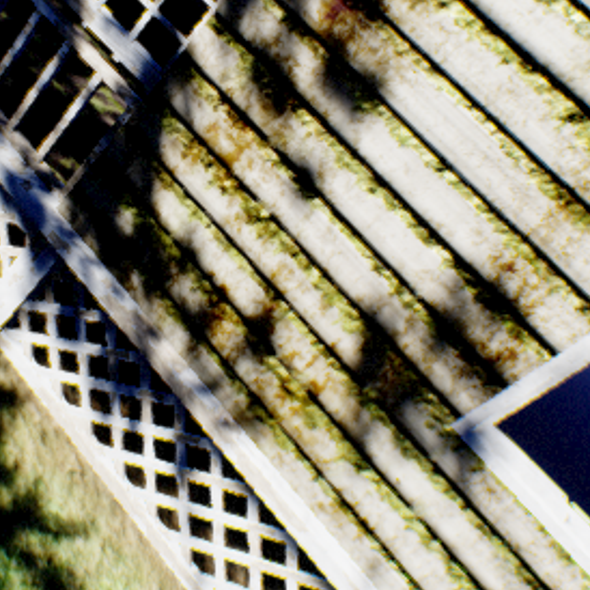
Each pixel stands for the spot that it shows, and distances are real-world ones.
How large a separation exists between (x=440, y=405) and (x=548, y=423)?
4.23 m

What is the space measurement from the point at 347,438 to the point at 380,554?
23.2 inches

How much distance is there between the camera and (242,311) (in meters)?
3.55

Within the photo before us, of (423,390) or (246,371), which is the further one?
(246,371)

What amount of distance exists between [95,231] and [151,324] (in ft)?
1.93

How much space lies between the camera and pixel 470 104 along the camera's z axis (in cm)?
289

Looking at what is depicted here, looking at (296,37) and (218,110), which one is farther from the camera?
(218,110)

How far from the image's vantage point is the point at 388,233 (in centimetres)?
318

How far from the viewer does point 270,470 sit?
375 cm

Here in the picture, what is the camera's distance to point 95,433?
4.47m

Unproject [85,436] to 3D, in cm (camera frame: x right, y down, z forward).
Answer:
(-130, 84, 426)

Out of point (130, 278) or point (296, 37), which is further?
point (130, 278)

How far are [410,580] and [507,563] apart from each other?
47cm

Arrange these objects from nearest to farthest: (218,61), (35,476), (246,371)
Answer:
1. (218,61)
2. (246,371)
3. (35,476)

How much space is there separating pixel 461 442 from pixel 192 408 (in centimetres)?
128

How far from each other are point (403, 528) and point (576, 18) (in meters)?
2.39

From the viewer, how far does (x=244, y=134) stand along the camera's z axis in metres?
3.23

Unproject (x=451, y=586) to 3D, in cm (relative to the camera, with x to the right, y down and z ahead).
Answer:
(67, 129, 368)

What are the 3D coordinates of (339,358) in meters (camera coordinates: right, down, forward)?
(0.18, 0.27, 3.47)

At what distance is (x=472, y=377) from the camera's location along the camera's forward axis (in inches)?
130

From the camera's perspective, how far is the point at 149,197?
3.50m

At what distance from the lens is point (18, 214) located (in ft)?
12.8

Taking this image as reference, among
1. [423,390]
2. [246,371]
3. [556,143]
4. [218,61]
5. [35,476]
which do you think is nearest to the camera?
[556,143]
